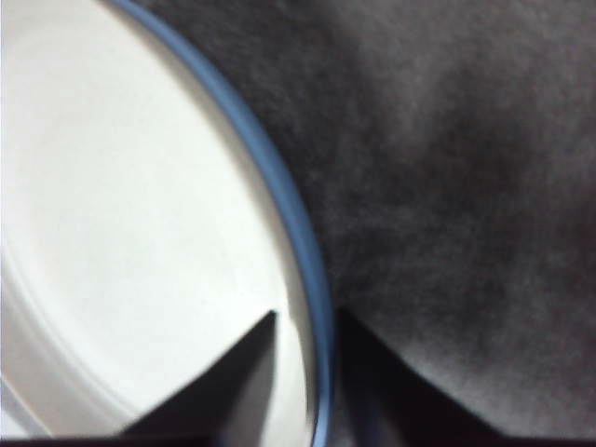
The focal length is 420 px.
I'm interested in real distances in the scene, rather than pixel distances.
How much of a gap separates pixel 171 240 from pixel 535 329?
0.114 m

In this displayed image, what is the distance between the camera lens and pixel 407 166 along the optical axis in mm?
106

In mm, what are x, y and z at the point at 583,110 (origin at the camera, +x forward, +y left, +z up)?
(83, -55, 22)

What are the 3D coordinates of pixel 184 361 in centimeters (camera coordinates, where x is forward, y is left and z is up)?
(16.4, 4.7, -5.4)

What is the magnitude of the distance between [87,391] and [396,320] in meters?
0.168

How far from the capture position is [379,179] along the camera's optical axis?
0.111 metres

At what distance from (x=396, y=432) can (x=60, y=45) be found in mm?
152

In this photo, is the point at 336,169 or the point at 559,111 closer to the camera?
the point at 559,111

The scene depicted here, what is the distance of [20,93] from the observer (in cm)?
15.9

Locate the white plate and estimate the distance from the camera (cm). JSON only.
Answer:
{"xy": [122, 234], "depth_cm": 16.1}

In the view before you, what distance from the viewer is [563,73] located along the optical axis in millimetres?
83

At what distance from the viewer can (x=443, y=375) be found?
0.382 ft

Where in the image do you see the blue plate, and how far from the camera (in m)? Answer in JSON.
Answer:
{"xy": [298, 228], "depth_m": 0.117}

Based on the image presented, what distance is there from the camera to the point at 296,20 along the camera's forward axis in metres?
0.112

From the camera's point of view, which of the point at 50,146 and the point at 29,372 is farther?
the point at 29,372

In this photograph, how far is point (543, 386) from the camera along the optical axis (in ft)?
0.334

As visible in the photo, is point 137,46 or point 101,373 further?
point 101,373

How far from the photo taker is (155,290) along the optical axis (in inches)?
6.34

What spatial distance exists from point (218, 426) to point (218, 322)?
0.080 meters
